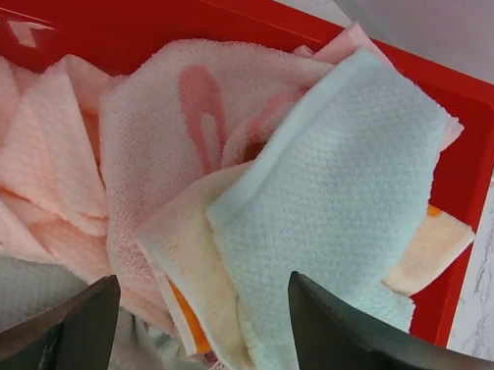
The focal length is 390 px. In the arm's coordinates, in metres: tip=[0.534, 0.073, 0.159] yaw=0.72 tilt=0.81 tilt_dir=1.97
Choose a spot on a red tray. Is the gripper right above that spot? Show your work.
Red tray: at (116, 34)
Spot straight below the gripper: (182, 270)
Offset right in the picture ≈ -0.019 m
Offset up in the picture ≈ 0.133 m
Picture right, in the arm's axes = (cos(yaw), sin(yaw)) = (cos(0.72), sin(0.72)) = (0.752, 0.659)
Picture up, in the arm's axes = (-sin(yaw), cos(yaw)) = (-0.659, 0.752)
Move = offset right × picture right + offset up × picture up = -0.019 × (0.752, 0.659) + 0.133 × (-0.659, 0.752) = (-0.102, 0.087) m
Target = tip + move = (0.534, 0.073) + (-0.102, 0.087) = (0.432, 0.160) m
Length of the move = √((-0.102)² + 0.087²) = 0.134 m
Lined up (within 0.02 m)? 0.134 ≥ 0.02, so no
